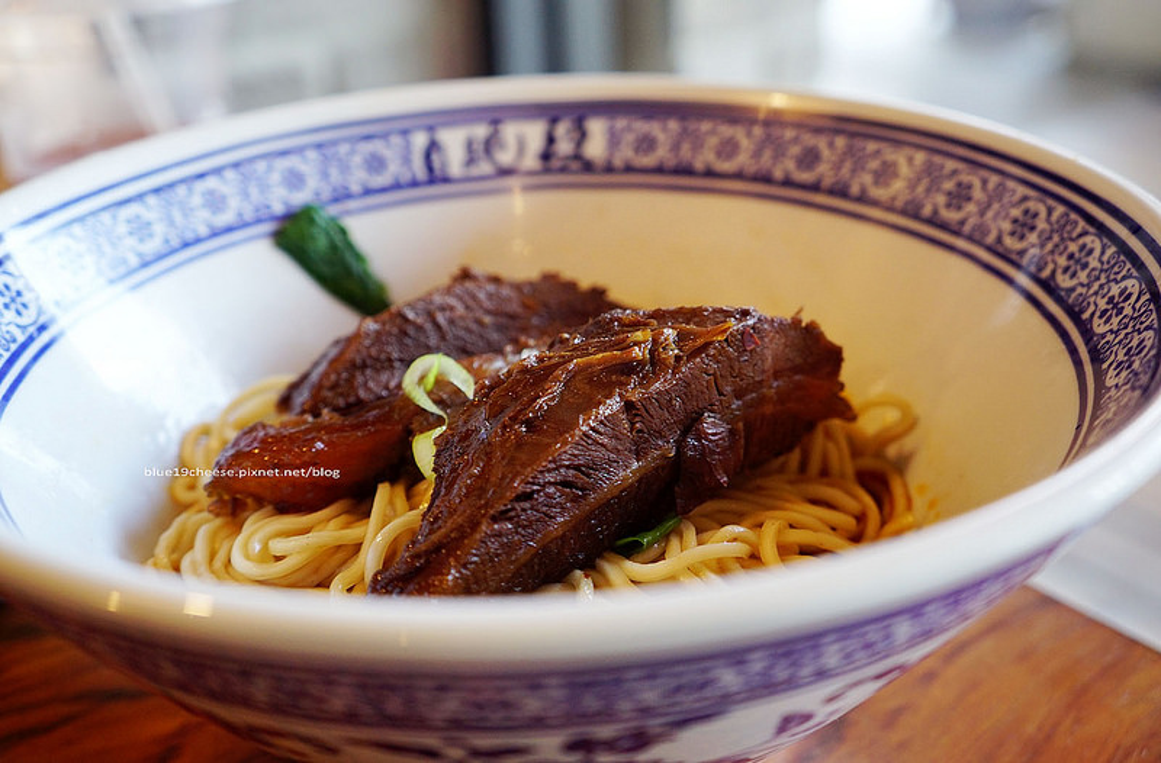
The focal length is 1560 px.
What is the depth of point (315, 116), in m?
0.308
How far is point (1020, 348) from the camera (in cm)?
25.0
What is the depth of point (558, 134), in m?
0.317
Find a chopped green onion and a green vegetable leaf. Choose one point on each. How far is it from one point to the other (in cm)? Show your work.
Chopped green onion: at (421, 398), depth ≈ 26.3 cm
Green vegetable leaf: at (333, 258), depth ≈ 30.6 cm
Difference across the image ≈ 3.5 cm
Depth difference = 30.6 − 26.3 = 4.3 cm
Straight-line distance = √(difference across the image² + depth difference²) = √(3.5² + 4.3²) = 5.5 cm
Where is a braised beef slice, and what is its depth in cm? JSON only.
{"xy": [610, 443], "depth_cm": 23.2}
